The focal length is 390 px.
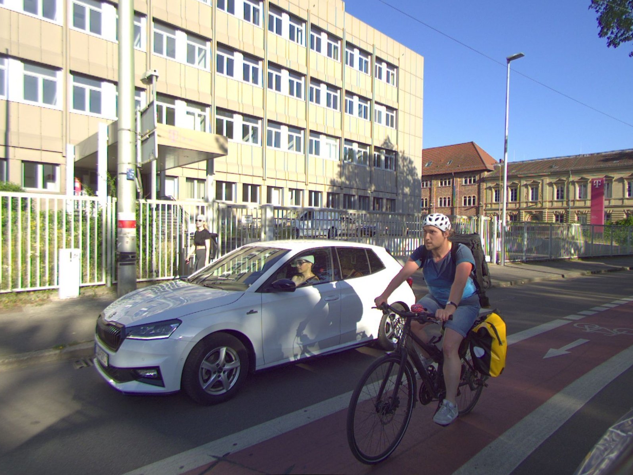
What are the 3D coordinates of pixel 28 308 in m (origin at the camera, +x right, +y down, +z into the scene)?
(-4.85, 1.16, 6.49)

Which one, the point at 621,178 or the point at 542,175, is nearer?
the point at 621,178

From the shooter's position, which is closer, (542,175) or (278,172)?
(278,172)

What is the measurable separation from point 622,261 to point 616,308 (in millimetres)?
15634

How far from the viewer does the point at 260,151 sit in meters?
31.6

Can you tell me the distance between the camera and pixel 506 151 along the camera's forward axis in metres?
17.0

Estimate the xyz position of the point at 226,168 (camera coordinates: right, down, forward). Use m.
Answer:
(-6.76, -4.98, 29.35)

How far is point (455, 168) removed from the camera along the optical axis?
230 feet

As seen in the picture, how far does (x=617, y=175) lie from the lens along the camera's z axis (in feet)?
175

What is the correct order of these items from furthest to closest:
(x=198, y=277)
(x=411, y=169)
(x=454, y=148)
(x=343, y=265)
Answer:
(x=454, y=148) > (x=411, y=169) > (x=343, y=265) > (x=198, y=277)

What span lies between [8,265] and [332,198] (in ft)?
129

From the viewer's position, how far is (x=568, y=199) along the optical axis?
189 ft

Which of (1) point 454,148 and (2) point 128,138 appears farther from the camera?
(1) point 454,148

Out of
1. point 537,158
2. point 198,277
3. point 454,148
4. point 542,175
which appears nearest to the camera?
point 198,277

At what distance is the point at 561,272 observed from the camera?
48.7ft

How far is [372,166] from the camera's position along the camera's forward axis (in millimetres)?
41375

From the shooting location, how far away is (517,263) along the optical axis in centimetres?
1727

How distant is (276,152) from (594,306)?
2737 cm

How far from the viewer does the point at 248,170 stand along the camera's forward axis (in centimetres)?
3066

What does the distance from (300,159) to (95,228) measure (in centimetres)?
2717

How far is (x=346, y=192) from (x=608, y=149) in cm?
4406

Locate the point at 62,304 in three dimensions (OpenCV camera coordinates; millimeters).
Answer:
(-4509, 1140, 6857)

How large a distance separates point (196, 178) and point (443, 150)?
60682mm
